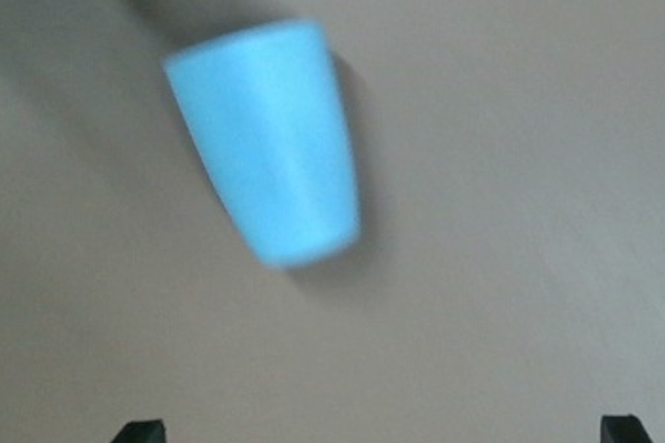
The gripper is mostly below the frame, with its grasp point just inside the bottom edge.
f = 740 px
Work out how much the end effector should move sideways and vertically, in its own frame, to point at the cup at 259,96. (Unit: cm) 6.7 centimetres left and 6.9 centimetres up
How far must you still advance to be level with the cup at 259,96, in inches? 7.2 inches
